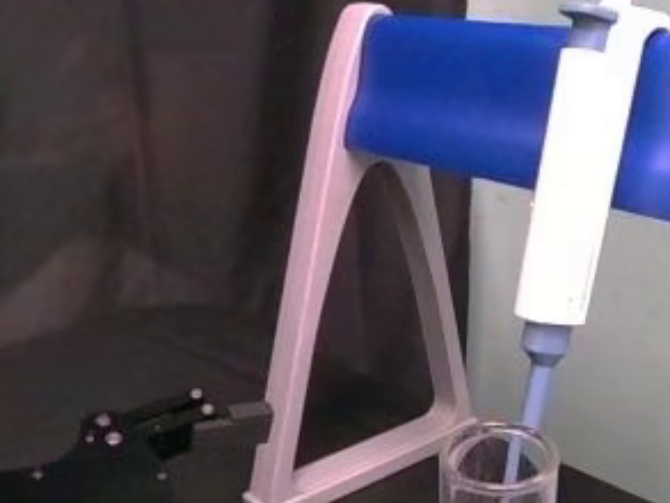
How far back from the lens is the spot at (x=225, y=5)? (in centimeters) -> 77.2
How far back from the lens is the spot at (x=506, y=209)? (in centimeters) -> 89.0
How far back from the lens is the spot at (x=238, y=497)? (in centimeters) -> 52.9
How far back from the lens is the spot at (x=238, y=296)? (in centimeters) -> 86.7
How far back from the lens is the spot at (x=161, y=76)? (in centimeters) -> 77.0
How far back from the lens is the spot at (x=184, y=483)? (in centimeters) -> 54.3
